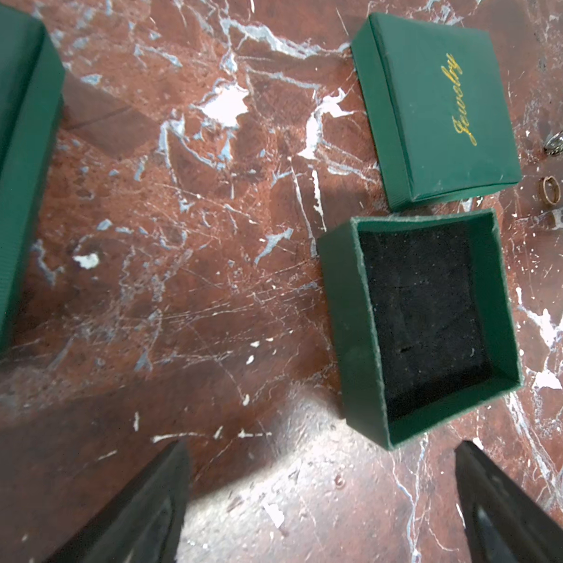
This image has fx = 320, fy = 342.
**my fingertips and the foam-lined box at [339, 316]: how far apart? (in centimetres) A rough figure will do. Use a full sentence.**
The separation between the fingertips and the foam-lined box at [339, 316] measures 5cm.

